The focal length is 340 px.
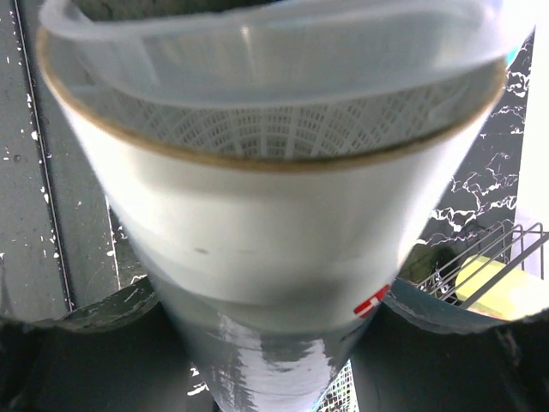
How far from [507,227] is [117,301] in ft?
2.418

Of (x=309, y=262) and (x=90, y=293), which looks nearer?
(x=309, y=262)

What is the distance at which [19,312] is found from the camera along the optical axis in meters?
0.277

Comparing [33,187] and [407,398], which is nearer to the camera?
[407,398]

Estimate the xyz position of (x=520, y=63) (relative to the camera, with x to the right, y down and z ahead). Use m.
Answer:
(0.418, -0.253, 0.573)

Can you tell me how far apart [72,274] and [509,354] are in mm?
330

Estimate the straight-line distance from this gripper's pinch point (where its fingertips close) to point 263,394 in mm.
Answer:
85

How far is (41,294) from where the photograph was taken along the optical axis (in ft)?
0.929

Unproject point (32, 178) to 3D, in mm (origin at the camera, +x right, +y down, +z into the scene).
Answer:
(-198, -25, 267)

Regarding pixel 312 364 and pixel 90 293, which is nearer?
pixel 312 364

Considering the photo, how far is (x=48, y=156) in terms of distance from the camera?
273 mm

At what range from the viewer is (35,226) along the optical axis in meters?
0.273

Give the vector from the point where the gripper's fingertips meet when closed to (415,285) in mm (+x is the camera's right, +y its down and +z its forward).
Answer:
(220, 101, 381)

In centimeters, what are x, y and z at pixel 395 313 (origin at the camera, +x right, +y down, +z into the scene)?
(2.7, 2.4, 7.8)

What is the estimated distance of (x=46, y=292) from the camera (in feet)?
0.935

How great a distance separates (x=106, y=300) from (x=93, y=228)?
243 mm

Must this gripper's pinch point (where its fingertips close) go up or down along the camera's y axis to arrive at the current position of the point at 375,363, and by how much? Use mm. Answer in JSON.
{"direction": "down", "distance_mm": 24}

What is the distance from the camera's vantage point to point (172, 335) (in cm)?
9.5

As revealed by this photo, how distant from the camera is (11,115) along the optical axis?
25.4cm

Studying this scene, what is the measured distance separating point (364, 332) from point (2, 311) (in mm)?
307

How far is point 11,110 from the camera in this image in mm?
254

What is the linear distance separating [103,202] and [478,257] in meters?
0.549

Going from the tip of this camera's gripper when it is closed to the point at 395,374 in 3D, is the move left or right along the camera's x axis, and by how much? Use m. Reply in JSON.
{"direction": "right", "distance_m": 0.029}

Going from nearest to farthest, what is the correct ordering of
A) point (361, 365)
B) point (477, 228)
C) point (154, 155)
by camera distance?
1. point (154, 155)
2. point (361, 365)
3. point (477, 228)

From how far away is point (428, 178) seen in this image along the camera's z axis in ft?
0.145

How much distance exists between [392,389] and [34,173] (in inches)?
11.82

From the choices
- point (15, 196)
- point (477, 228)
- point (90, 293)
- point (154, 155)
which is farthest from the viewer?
point (477, 228)
